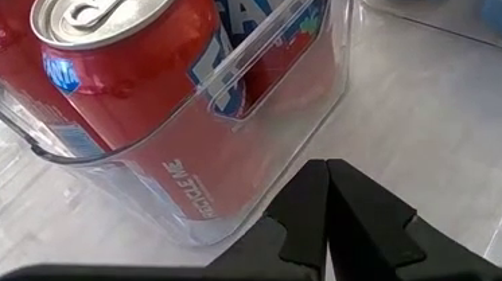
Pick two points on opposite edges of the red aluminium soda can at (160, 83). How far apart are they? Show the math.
True size ≈ 5.8 cm
Endpoints: (102, 134), (222, 29)
Apparent size = √((222 - 102)² + (134 - 29)²) = 159 px
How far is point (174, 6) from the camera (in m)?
0.141
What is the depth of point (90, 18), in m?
0.140
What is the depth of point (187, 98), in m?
0.141
